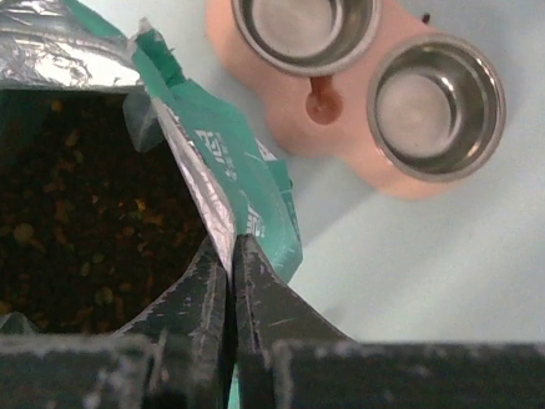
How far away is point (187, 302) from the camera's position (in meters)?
0.09

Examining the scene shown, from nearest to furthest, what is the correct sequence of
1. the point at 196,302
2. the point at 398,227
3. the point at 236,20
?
the point at 196,302
the point at 236,20
the point at 398,227

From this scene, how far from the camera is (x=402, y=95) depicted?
1.748ft

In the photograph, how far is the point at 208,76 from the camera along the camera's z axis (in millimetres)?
495

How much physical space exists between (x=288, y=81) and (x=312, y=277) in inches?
7.41

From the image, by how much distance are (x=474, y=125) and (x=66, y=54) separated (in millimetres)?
470

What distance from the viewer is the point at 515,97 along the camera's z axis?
56.5 cm

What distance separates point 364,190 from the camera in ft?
1.75

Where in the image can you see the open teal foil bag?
(223, 163)

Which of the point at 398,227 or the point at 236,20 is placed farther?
the point at 398,227

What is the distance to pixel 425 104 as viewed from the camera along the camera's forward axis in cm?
53.8

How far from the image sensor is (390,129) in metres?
0.53

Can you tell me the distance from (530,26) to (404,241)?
26.1cm

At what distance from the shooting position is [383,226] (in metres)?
0.54

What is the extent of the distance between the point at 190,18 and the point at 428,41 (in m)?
0.22

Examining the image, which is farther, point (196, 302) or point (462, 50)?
point (462, 50)

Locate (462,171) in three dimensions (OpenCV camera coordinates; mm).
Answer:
(171, -31, 501)

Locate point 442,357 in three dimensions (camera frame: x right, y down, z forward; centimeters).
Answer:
(1.1, 1.0, 3.5)

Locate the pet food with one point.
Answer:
(74, 226)
